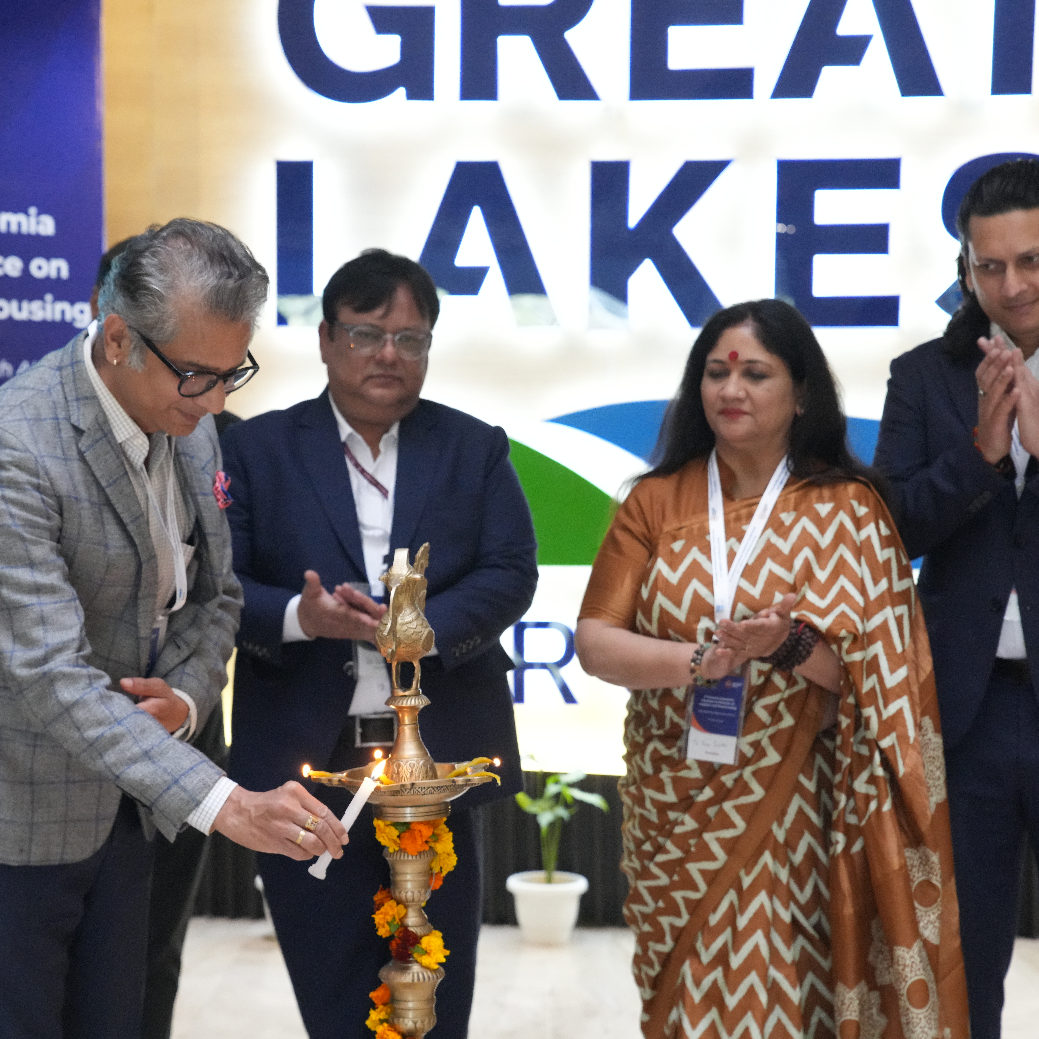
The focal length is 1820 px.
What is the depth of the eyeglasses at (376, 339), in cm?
288.1
